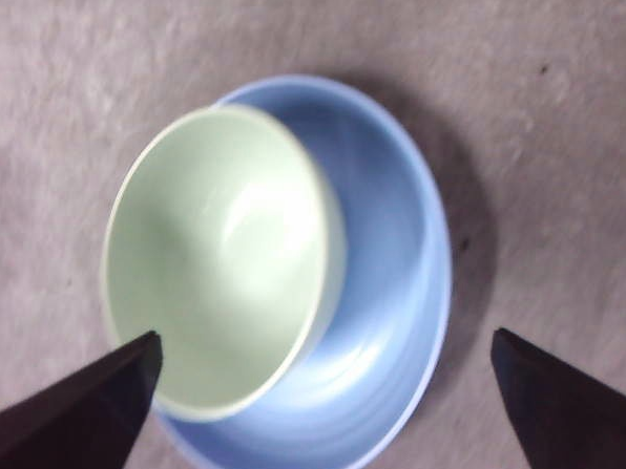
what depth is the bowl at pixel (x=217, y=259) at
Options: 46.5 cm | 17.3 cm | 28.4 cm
28.4 cm
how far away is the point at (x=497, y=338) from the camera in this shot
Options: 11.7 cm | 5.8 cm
11.7 cm
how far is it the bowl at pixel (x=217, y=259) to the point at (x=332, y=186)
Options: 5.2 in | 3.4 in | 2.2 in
3.4 in
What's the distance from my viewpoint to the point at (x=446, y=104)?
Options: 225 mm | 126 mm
225 mm
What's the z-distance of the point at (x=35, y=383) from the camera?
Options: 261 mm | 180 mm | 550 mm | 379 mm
379 mm
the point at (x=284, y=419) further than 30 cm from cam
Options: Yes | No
No
